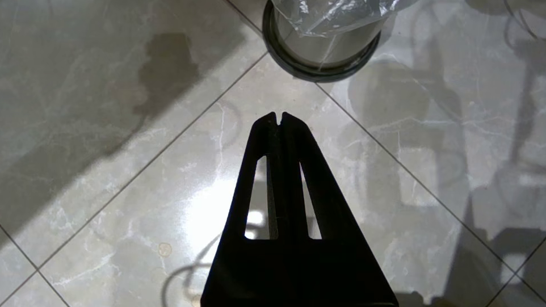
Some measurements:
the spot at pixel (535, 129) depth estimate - 0.737m.
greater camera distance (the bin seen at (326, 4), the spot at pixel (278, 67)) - The spot at pixel (278, 67).
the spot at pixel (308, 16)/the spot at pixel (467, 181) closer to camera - The spot at pixel (308, 16).
